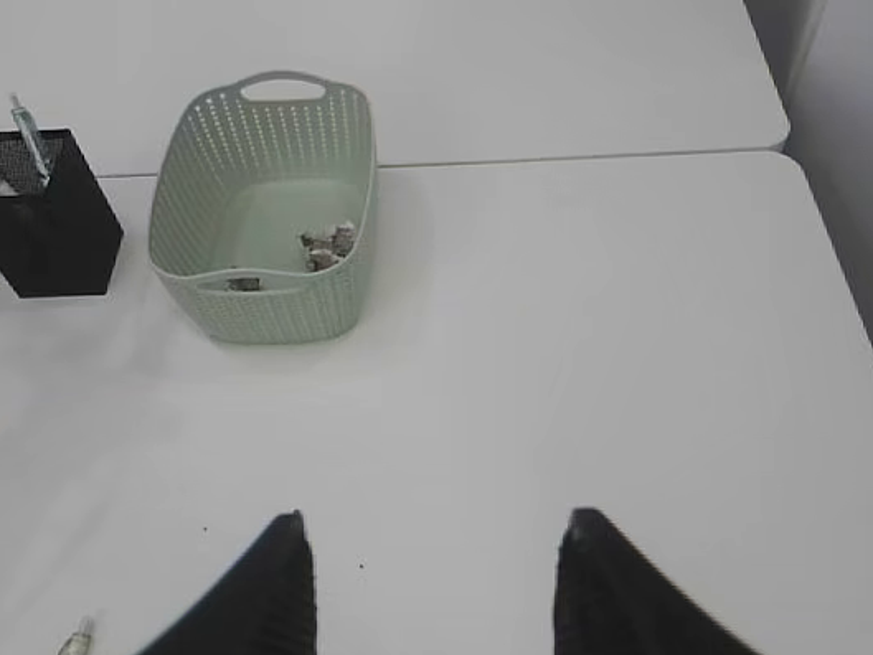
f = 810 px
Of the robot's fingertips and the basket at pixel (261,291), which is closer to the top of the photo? The basket at pixel (261,291) is nearer the top of the photo than the robot's fingertips.
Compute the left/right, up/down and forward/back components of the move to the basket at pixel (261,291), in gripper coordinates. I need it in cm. Move the gripper 10.6 cm left, 10.9 cm down and 42.3 cm forward.
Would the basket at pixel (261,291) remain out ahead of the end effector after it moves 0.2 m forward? yes
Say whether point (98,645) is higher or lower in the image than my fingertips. Point (98,645) is lower in the image.
